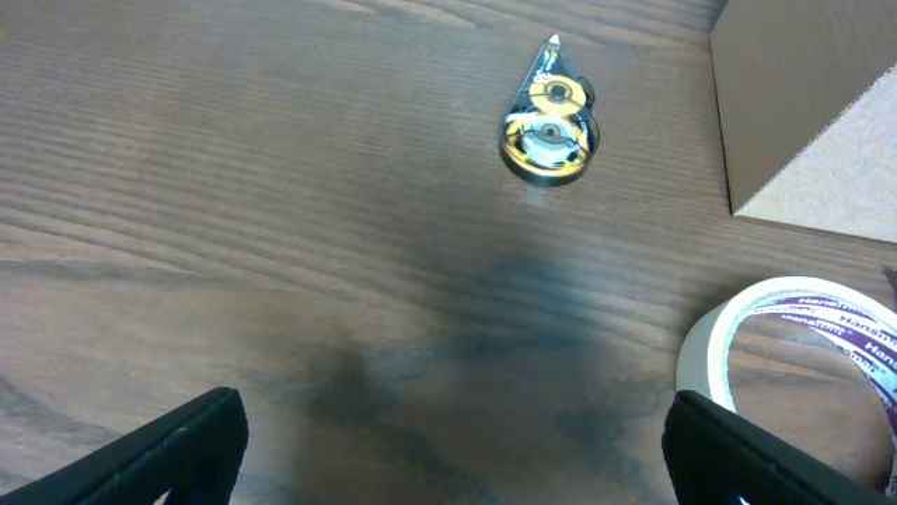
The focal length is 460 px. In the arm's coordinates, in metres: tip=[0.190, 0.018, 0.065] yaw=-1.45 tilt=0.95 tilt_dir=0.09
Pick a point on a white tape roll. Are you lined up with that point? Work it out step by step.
White tape roll: at (815, 302)
Going straight down, the gripper lands at: (439, 448)
Gap right in the picture ≈ 0.144 m
Gap up in the picture ≈ 0.051 m
Picture right, in the arm's axes = (cos(yaw), sin(yaw)) = (cos(-1.45), sin(-1.45)) = (0.121, -0.993)
Picture up, in the arm's axes = (-sin(yaw), cos(yaw)) = (0.993, 0.121)
Move = gap right × picture right + gap up × picture up = 0.144 × (0.121, -0.993) + 0.051 × (0.993, 0.121) = (0.068, -0.137) m
Goal = tip + move = (0.190, 0.018) + (0.068, -0.137) = (0.258, -0.119) m
Distance to move = √(0.068² + (-0.137)²) = 0.153 m
Lined up (within 0.02 m)? 0.153 ≥ 0.02, so no
